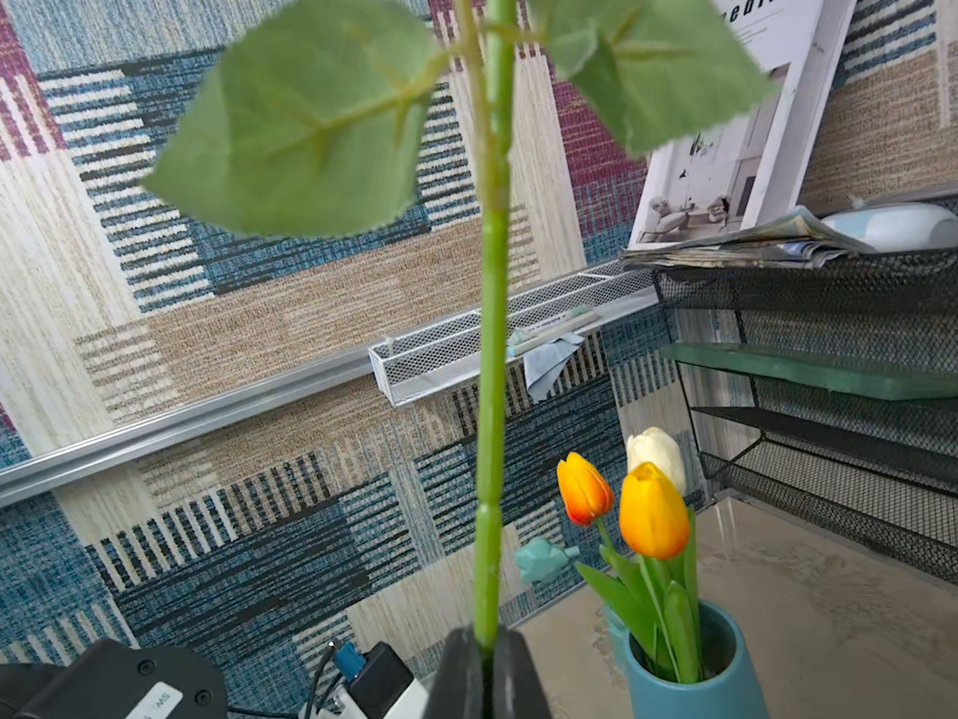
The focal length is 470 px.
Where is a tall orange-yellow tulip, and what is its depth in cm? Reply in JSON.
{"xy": [655, 516], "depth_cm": 23.6}
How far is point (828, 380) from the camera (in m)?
0.43
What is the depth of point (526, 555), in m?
0.47
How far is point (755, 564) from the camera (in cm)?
62.7
